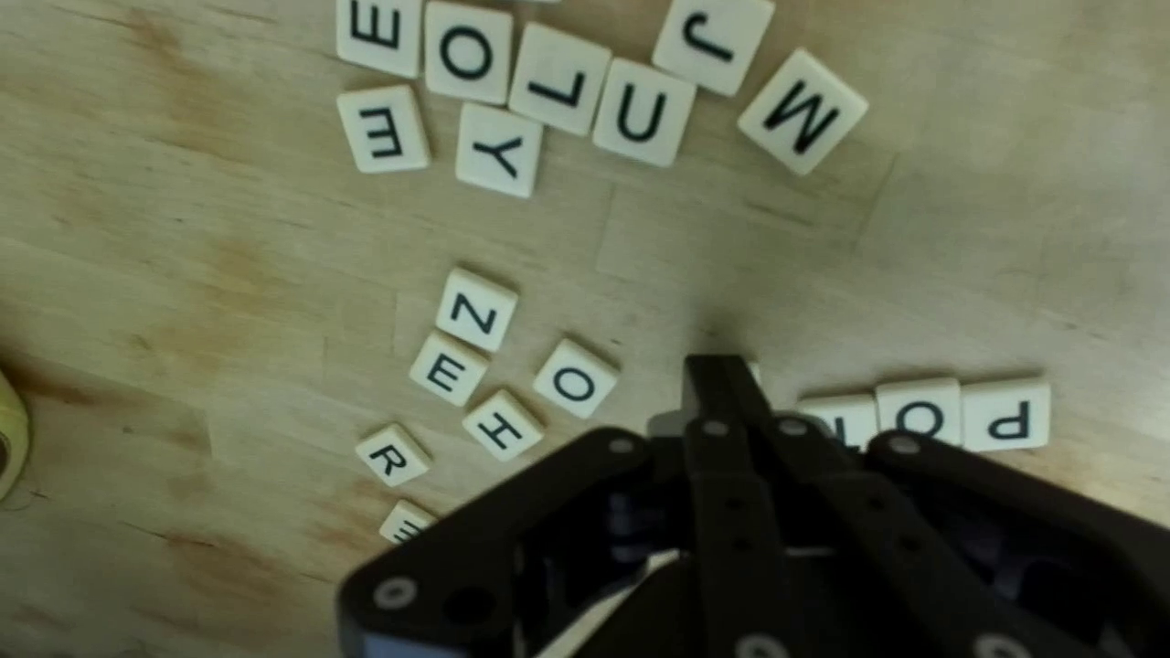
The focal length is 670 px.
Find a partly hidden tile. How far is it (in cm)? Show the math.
Position in the image: (497, 156)
Edge pixels: (459, 141), (538, 159)
Apparent size = sqrt((538 - 459)^2 + (159 - 141)^2) = 81 px
Actual size ≈ 1.9 cm
Depth = focal length * actual size / apparent size = 670 * 1.9 / 81 = 15.7 cm
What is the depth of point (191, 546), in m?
0.27
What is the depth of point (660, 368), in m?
0.18
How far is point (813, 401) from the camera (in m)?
0.17
